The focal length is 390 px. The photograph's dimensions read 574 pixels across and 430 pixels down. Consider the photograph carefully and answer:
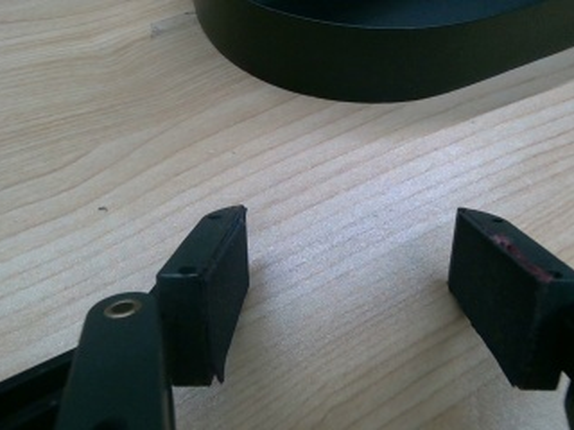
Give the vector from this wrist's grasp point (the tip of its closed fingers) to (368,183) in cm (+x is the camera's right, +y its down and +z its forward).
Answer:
(0.9, -1.8, 1.0)

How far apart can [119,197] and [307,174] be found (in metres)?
0.059

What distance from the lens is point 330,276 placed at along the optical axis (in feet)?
0.353

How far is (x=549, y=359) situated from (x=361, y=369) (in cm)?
4.3

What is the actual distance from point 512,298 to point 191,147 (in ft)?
0.346

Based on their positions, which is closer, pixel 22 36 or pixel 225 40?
pixel 225 40

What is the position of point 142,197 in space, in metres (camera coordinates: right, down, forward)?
(-0.045, -0.005, 0.125)

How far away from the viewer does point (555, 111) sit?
134 mm

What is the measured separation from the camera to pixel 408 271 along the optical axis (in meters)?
0.107

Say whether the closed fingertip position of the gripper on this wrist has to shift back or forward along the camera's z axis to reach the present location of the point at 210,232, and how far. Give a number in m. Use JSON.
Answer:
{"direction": "back", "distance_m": 0.032}

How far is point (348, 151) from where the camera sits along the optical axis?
130mm

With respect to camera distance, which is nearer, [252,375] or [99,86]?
[252,375]

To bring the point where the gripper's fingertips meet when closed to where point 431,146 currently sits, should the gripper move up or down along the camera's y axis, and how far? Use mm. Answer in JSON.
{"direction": "up", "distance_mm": 31}

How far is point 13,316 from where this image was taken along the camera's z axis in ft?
0.353

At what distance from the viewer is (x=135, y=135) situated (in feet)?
0.454

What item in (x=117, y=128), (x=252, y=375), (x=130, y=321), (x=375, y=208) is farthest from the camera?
(x=117, y=128)

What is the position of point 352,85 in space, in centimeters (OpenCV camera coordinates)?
(2.3, -4.5, 13.4)

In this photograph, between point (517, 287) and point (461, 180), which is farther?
point (461, 180)

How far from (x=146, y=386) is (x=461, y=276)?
70 millimetres

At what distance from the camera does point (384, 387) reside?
0.092m

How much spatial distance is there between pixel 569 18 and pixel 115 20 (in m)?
0.181

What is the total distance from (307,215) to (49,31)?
142mm

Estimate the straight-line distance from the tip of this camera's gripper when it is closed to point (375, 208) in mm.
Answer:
15

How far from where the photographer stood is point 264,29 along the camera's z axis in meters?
0.128

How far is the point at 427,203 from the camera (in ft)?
0.386

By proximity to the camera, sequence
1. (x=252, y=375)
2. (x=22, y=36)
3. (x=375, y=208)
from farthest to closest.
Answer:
(x=22, y=36), (x=375, y=208), (x=252, y=375)

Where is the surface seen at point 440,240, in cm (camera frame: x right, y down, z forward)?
(4.5, 0.8, 11.1)
